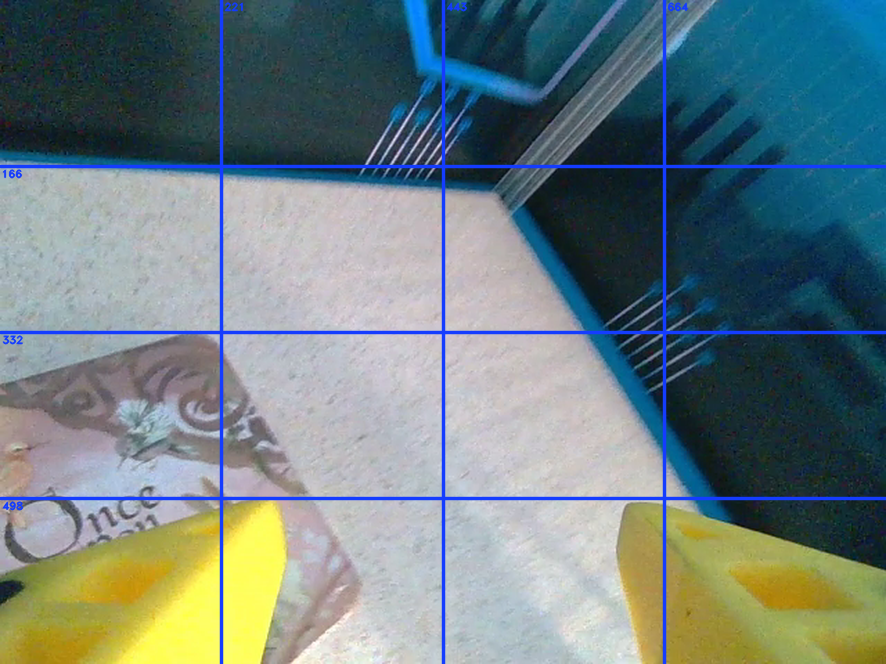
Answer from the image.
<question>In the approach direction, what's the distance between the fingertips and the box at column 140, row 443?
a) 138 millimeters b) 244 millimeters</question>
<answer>a</answer>
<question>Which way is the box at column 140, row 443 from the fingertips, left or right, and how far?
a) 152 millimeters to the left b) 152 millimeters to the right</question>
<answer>a</answer>
